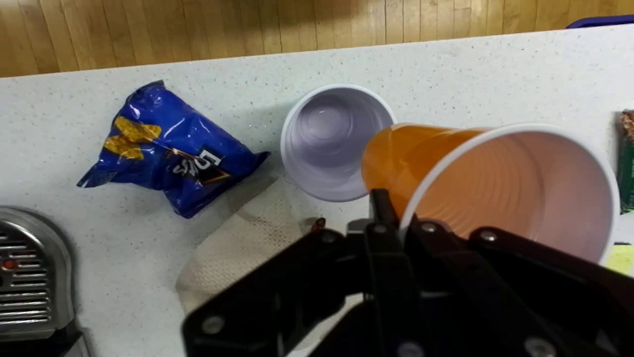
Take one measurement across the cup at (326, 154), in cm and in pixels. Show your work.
Actual size ~ 10.9 cm
Edge pixels: (311, 194), (354, 85)
Size in pixels = sqrt((354 - 311)**2 + (194 - 85)**2) = 117 px
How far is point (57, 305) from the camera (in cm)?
38.8
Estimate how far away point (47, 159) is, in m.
0.377
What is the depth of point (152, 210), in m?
0.407
